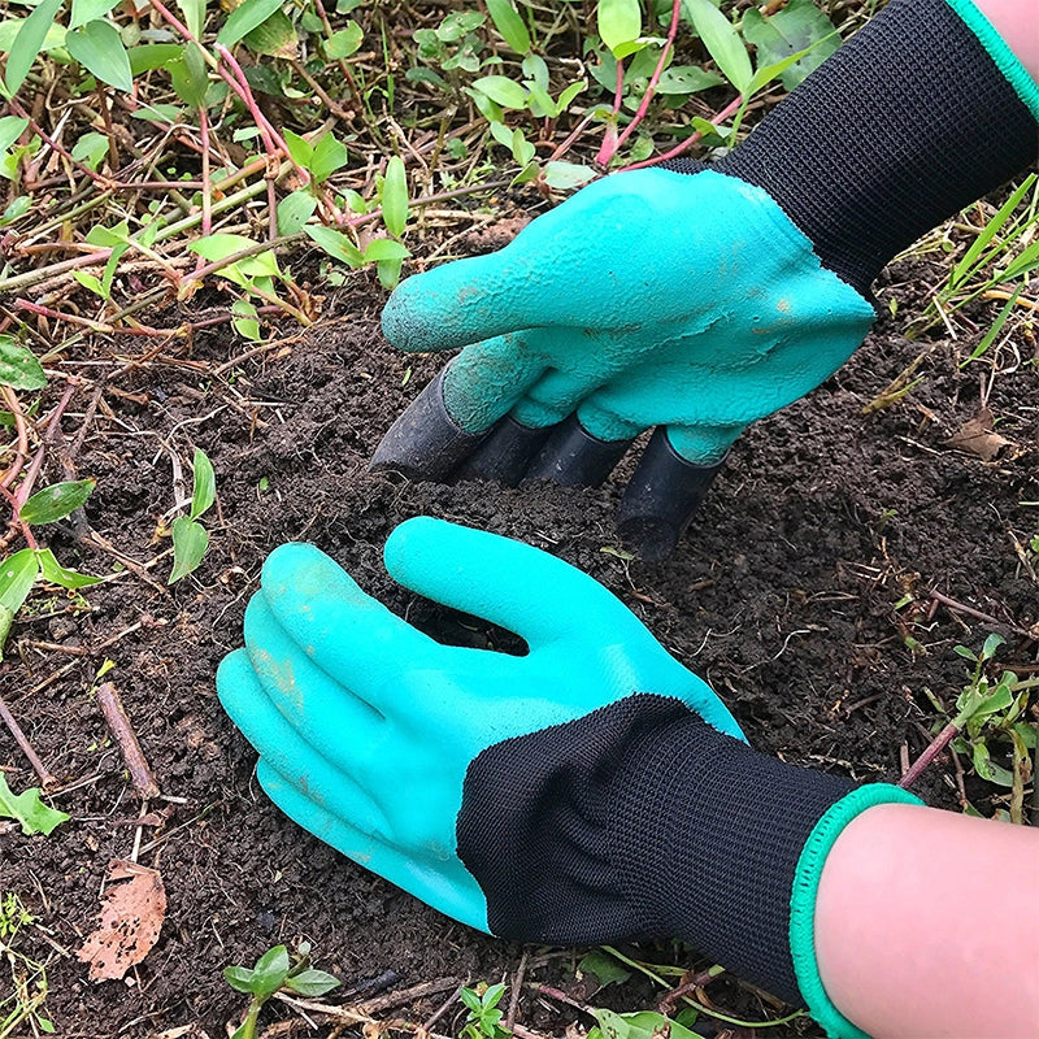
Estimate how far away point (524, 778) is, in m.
0.466
